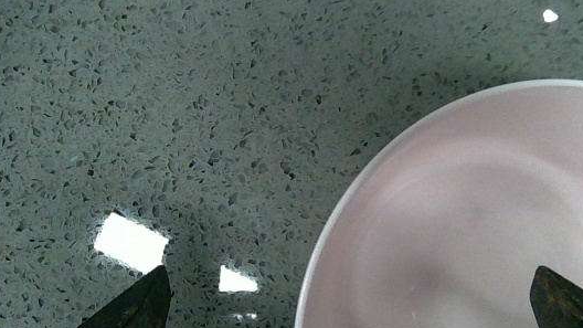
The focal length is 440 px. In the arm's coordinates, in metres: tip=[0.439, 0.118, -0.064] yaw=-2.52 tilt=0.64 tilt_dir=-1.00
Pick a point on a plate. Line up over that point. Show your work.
Plate: at (522, 176)
Going straight down, the gripper lands at: (328, 266)
Offset right in the picture ≈ 0.060 m
Offset up in the picture ≈ 0.029 m
Picture right, in the arm's axes = (cos(yaw), sin(yaw)) = (cos(-2.52), sin(-2.52)) = (-0.813, -0.582)
Picture up, in the arm's axes = (-sin(yaw), cos(yaw)) = (0.582, -0.813)
Move = offset right * picture right + offset up * picture up = 0.060 * (-0.813, -0.582) + 0.029 * (0.582, -0.813) = (-0.032, -0.058) m
Target = tip + move = (0.439, 0.118) + (-0.032, -0.058) = (0.407, 0.060) m
Length of the move = sqrt((-0.032)^2 + (-0.058)^2) = 0.066 m
Lined up already (within 0.02 m)? 0.066 >= 0.02, so no
